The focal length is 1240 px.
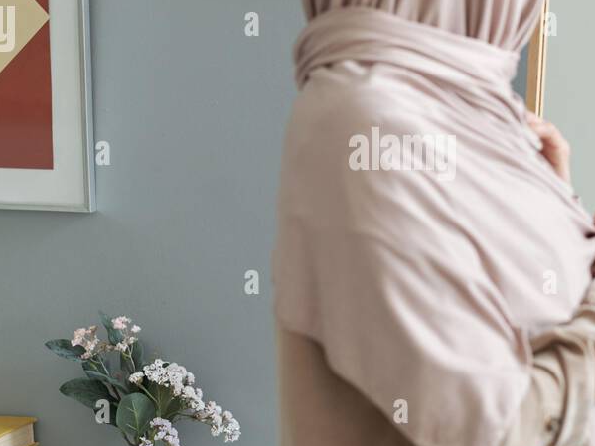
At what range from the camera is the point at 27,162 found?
2.41 m

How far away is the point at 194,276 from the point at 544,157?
1.23 metres

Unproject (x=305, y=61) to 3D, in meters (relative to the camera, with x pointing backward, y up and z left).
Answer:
(-1.03, 0.13, -0.01)

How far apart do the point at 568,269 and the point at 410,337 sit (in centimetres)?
19

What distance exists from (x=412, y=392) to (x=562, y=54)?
1.02 m

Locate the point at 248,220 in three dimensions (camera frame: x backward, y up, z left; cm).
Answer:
(-231, 1, 9)

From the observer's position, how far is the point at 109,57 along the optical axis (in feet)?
7.73

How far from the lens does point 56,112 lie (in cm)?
239

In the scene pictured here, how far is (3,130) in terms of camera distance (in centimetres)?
242

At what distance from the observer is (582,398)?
953 mm

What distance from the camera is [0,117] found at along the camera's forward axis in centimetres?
242

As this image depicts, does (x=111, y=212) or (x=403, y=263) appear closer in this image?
(x=403, y=263)

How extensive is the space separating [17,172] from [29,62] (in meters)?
0.21

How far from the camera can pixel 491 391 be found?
0.91m

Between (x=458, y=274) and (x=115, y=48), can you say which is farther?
(x=115, y=48)

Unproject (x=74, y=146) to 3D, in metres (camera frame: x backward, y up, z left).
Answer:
(-2.38, 0.14, 0.42)

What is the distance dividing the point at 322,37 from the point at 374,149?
0.45 feet

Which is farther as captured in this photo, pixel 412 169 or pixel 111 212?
pixel 111 212

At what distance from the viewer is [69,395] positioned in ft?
7.69

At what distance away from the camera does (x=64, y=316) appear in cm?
244

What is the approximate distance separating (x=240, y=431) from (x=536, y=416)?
4.78 ft
